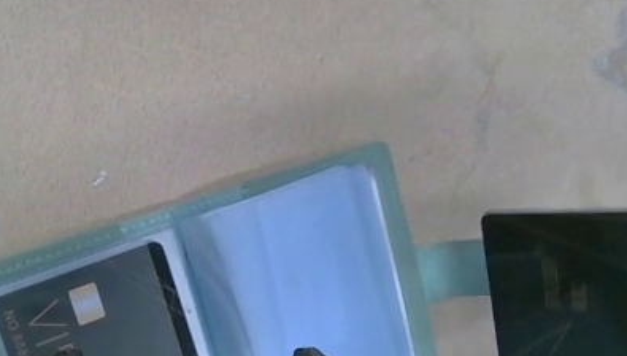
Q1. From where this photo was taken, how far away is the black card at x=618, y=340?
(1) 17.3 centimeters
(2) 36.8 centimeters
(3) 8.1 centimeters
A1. 1

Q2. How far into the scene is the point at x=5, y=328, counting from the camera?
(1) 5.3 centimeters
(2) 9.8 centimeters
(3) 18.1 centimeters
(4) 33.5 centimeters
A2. 3

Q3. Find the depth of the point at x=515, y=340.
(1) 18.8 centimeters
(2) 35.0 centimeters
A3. 1

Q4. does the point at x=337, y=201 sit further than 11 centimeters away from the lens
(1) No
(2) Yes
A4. 2

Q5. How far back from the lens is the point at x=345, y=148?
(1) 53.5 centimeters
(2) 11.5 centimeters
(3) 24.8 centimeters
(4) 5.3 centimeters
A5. 3

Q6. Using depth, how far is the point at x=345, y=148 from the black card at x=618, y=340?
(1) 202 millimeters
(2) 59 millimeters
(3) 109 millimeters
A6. 3

